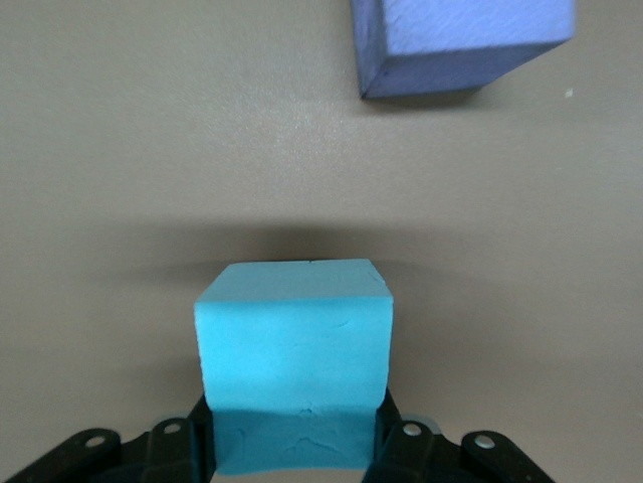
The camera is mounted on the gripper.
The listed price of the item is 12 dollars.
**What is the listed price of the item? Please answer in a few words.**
12 dollars

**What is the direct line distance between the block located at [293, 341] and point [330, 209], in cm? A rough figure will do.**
8

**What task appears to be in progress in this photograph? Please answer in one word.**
Grasping

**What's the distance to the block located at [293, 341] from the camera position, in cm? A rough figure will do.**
12

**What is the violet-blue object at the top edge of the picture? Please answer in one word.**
Block

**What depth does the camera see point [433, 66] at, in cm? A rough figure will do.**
14

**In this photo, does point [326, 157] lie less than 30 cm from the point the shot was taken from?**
yes

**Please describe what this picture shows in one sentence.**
A black gripper holds a cyan block above a plain greyish surface, with a violet-blue block partly visible at the top edge.

